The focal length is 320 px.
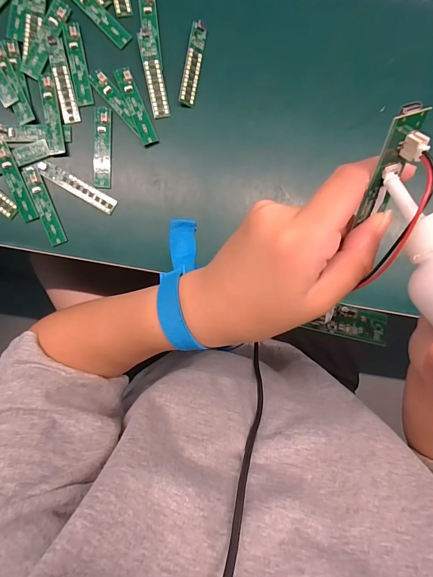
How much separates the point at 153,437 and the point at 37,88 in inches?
14.44

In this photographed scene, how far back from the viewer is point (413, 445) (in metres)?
0.298

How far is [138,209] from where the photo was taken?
35.6cm

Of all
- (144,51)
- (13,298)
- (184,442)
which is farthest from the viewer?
(13,298)

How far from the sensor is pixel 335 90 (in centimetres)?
36.1

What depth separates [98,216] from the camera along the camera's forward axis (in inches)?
13.87

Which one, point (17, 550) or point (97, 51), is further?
point (97, 51)

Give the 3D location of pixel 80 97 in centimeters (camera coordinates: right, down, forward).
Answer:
(-14.5, -20.4, 34.6)

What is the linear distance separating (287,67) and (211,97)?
91 millimetres

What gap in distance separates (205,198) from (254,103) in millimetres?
119

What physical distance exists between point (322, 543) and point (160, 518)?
10.4 cm

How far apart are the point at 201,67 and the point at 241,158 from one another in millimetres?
105

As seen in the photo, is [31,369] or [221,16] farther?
[221,16]

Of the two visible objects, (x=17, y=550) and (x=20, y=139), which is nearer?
(x=17, y=550)

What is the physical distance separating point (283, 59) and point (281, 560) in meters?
0.447

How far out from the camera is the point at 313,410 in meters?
0.295

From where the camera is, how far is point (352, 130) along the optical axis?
0.362 meters

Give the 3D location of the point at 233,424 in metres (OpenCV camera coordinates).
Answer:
(0.013, 0.107, 0.253)

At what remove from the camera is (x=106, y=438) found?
227 mm

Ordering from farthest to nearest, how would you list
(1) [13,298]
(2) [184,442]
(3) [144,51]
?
(1) [13,298] → (3) [144,51] → (2) [184,442]

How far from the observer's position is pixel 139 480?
0.598 feet

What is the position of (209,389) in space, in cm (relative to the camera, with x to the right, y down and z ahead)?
(-0.6, 8.7, 27.6)

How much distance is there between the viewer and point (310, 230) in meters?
0.136
